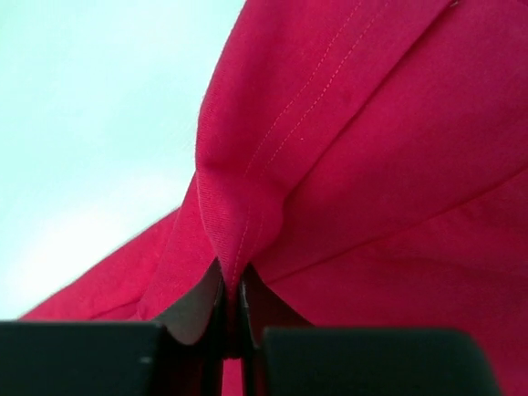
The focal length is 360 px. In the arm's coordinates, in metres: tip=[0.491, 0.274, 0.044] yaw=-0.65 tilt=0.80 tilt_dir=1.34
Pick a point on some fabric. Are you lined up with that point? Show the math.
Fabric: pixel (362, 141)
Spot straight below the gripper: (247, 251)
Error right in the image ~ 0.049 m
Error up in the image ~ 0.050 m
Image right, in the arm's axes = (cos(yaw), sin(yaw)) = (cos(-0.65), sin(-0.65)) = (0.796, -0.605)
Image up, in the arm's axes = (-sin(yaw), cos(yaw)) = (0.605, 0.796)
Move = error right * image right + error up * image up = 0.049 * (0.796, -0.605) + 0.050 * (0.605, 0.796) = (0.069, 0.010) m
Target = tip + move = (0.491, 0.274) + (0.069, 0.010) = (0.560, 0.284) m
Distance to move = sqrt(0.069**2 + 0.010**2) = 0.070 m
Lined up (within 0.02 m)? 0.070 >= 0.02, so no
